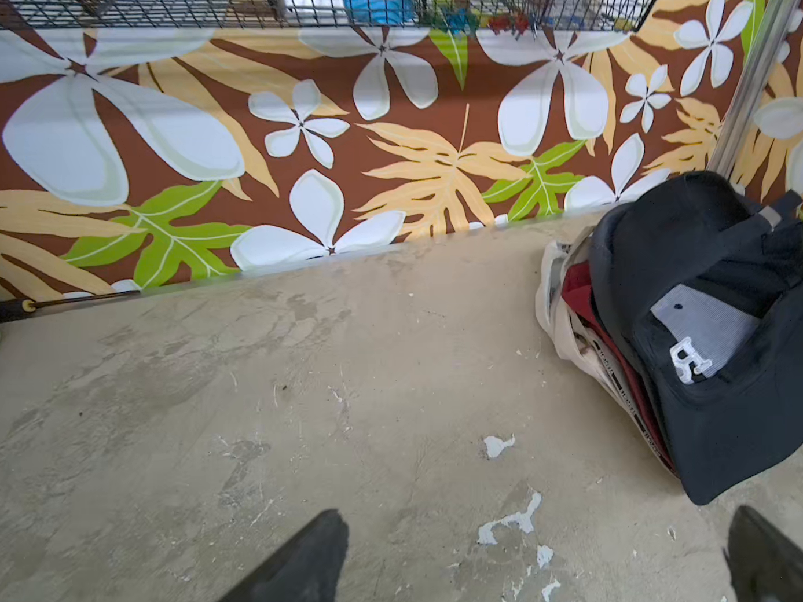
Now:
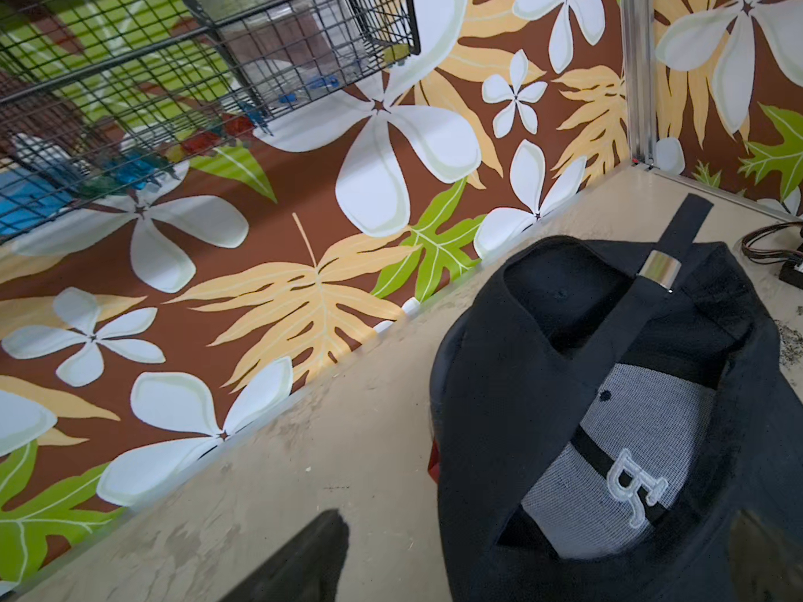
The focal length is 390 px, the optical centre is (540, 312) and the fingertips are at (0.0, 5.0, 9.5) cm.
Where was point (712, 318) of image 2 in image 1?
[777, 271]
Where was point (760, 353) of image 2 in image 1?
out of view
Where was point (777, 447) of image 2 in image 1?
[792, 360]
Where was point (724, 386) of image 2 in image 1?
[770, 314]
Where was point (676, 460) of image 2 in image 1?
[721, 354]
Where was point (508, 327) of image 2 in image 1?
[677, 207]
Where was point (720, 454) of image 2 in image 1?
[754, 353]
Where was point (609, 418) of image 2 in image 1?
[679, 318]
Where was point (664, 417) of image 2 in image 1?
[718, 330]
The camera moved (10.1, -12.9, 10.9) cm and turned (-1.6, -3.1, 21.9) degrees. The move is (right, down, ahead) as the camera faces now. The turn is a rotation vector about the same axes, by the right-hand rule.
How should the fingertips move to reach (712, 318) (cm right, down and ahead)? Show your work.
In image 1: (777, 271)
Lens distortion: small
Corrected for the turn = (777, 271) rotated by (1.6, 3.1, -21.9) degrees = (772, 166)
Shift in y = 166 - 318 = -152 px
Pixels from centre = 166 - 312 = -146 px
Depth = (focal length * move down - pixels from centre * move ahead) / shift = (390 * (-12.9) - (-146) * 10.9) / (-152) = (-5031 - (-1591.4)) / (-152) = -3439.6 / (-152) = 22.6 cm
Right of the camera = (x - centre x) * depth / focal length = (712 - 540) * 22.6 / 390 = 10.0 cm
Down from the camera = (y - centre y) * depth / focal length = (318 - 312) * 22.6 / 390 = 0.3 cm
Offset = (right, down, depth) - fingertips = (10.0, 0.3, 22.6) - (0.0, 5.0, 9.5) = (10.0, -4.7, 13.1) cm
Between the fingers? no
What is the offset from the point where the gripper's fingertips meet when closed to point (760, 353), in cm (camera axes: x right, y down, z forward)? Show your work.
In image 1: out of view, so can't triangulate
Depth ≈ 21.2 cm
Right of the camera = (x - centre x) * depth / focal length = (760 - 540) * 21.2 / 390 = 12.0 cm
Down from the camera = (y - centre y) * depth / focal length = (353 - 312) * 21.2 / 390 = 2.2 cm
Offset = (right, down, depth) - fingertips = (12.0, 2.2, 21.2) - (0.0, 5.0, 9.5) = (12.0, -2.8, 11.7) cm
Between the fingers? no
